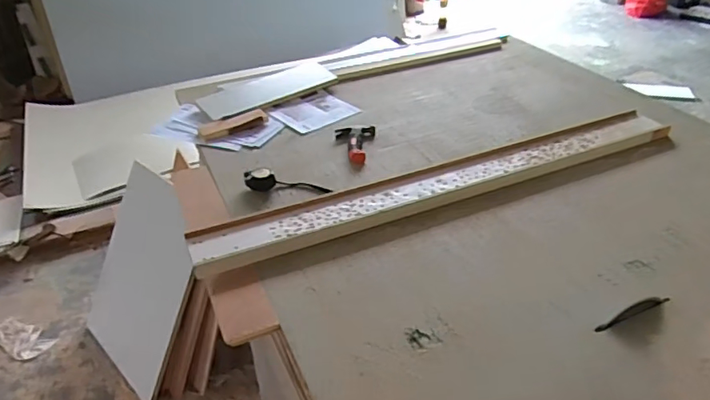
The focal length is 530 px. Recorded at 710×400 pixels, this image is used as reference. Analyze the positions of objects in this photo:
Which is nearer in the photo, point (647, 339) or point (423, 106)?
point (647, 339)

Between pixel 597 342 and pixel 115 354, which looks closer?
pixel 597 342

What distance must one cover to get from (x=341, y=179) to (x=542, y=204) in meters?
0.430

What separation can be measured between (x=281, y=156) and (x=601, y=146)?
2.473ft

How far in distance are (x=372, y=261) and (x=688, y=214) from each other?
63.4cm

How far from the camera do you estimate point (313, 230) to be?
102.9 cm

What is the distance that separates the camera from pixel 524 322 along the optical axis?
844 mm

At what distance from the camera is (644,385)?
2.473 ft

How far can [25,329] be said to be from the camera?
1.853 metres

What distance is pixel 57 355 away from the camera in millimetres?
1787

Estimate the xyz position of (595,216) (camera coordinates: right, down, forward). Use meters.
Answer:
(0.482, 0.033, 1.072)

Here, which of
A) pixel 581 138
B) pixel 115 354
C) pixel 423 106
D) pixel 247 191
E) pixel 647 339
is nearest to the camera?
pixel 647 339

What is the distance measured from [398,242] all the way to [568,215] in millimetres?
352

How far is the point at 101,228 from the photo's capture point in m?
2.284

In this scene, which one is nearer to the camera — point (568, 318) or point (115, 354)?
point (568, 318)

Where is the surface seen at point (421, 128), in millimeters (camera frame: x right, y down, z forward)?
(173, -185, 1382)

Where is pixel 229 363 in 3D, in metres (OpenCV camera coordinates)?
(-0.400, 0.523, 1.707)

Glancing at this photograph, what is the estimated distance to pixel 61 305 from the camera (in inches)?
77.41

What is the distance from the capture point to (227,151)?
1.315m

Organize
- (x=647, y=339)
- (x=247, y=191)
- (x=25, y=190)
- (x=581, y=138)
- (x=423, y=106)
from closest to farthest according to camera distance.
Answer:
(x=647, y=339) → (x=247, y=191) → (x=581, y=138) → (x=423, y=106) → (x=25, y=190)

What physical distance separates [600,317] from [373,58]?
47.40 inches

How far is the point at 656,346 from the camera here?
80.3 centimetres

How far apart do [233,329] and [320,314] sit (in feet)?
0.454
